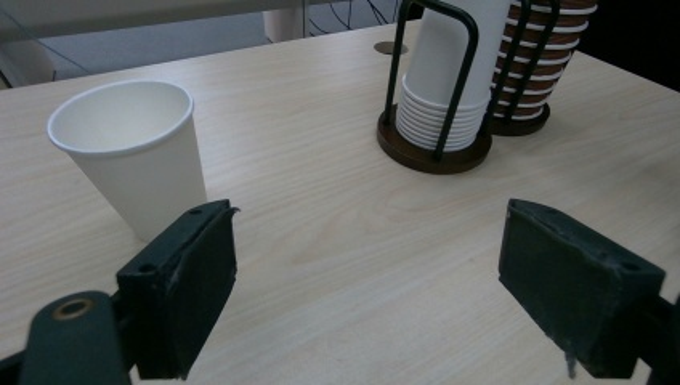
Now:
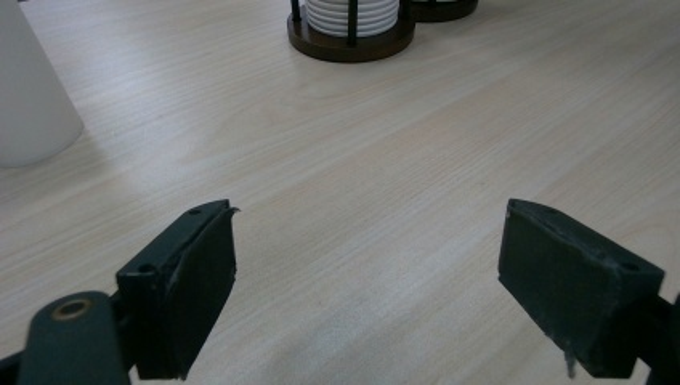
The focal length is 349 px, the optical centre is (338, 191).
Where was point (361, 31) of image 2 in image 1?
[447, 147]
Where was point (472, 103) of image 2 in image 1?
hidden
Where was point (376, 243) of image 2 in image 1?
[461, 374]
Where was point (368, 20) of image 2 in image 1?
[454, 136]
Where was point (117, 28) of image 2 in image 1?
[227, 105]
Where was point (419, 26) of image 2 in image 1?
[494, 140]
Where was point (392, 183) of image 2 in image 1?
[473, 313]
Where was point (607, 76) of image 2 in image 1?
[670, 220]
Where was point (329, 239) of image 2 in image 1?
[421, 364]
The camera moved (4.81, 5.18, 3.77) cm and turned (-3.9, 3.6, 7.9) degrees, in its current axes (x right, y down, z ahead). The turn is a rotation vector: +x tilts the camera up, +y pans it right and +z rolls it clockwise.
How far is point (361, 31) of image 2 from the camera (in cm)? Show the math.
Same point in image 1: (447, 147)
Lens distortion: small
Without the rotation = (447, 147) rotated by (3.9, -3.6, -7.9) degrees = (416, 111)
Parallax in y = 111 - 31 = 80 px
Pixels from centre = 111 - 191 = -80 px
Depth = (focal length * move down - pixels from centre * move ahead) / parallax = (349 * 5.18 - (-80) * 3.77) / 80 = (1807.82 - (-301.6)) / 80 = 2109.42 / 80 = 26.4 cm
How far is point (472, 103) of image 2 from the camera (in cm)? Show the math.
Same point in image 1: hidden, so can't triangulate
Estimated depth: about 22.6 cm
